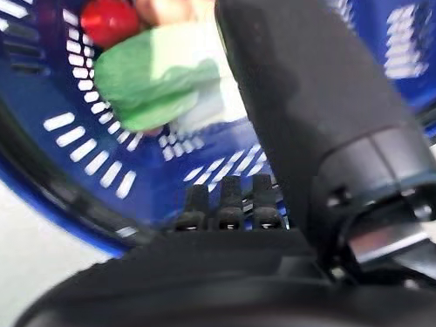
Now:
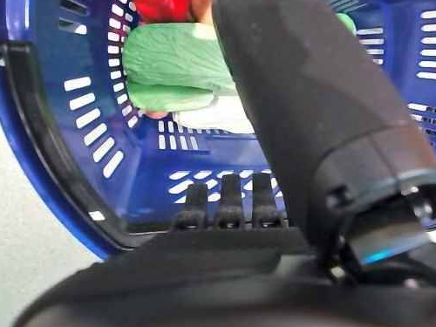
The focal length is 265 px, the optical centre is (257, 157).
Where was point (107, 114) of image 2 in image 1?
[103, 144]
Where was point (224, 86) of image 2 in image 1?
[204, 78]
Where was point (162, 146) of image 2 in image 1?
[168, 158]
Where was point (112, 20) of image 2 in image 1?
[71, 58]
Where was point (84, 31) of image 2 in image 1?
[46, 73]
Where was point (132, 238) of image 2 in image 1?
hidden
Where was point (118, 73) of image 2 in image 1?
[101, 107]
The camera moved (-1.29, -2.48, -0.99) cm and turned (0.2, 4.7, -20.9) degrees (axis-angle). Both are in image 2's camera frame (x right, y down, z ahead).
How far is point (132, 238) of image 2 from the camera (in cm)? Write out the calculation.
In image 1: hidden, so can't triangulate
Depth by eye: about 18.5 cm
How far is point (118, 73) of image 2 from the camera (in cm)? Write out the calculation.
In image 1: (101, 107)
Lens distortion: small
Without the rotation = (101, 107) rotated by (-0.2, -4.7, 20.9) degrees = (101, 47)
Parallax in y = 47 - 73 = -26 px
Pixels from centre = 47 - 157 = -110 px
Depth = (focal length * move down - pixels from centre * move ahead) / parallax = (265 * (-2.48) - (-110) * (-0.99)) / (-26) = (-657.2 - 108.9) / (-26) = -766.1 / (-26) = 29.5 cm
